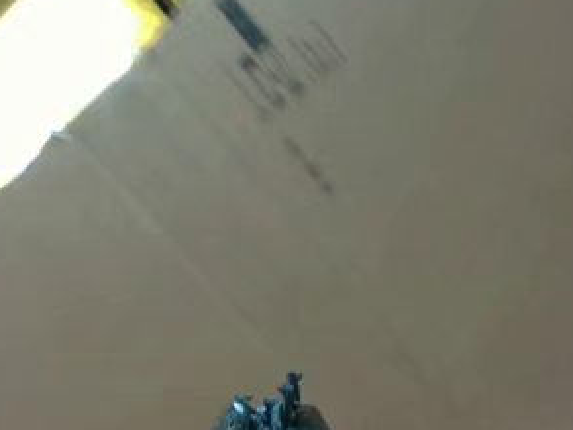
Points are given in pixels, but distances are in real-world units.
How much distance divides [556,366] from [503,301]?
0.328 feet

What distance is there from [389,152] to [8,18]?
2.408 metres

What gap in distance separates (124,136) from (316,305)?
0.949 feet

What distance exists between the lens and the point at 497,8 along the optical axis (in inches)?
23.57

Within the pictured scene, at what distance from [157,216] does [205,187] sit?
6.9cm

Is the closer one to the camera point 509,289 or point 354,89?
point 354,89

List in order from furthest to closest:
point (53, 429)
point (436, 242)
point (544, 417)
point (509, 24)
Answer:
point (53, 429) → point (544, 417) → point (436, 242) → point (509, 24)

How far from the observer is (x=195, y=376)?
79.9 centimetres

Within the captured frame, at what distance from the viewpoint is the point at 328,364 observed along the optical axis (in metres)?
0.763

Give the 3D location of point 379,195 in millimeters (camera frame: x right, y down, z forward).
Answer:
(100, -21, 682)

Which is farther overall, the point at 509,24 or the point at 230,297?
the point at 230,297

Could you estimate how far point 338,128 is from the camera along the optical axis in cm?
66.4

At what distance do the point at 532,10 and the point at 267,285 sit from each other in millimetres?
400

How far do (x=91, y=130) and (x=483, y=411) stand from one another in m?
0.555

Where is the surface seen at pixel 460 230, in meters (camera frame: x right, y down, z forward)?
(0.185, 0.016, 0.681)

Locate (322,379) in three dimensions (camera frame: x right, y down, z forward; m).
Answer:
(0.044, 0.198, 0.772)

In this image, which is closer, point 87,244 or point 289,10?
point 289,10

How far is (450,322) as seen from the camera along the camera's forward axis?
71.9 cm

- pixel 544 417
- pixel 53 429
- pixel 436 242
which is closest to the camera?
pixel 436 242

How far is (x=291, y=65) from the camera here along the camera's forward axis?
2.124 feet

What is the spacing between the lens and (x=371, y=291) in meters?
0.722

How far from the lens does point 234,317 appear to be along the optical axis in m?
0.761

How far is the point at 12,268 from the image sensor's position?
0.790 meters
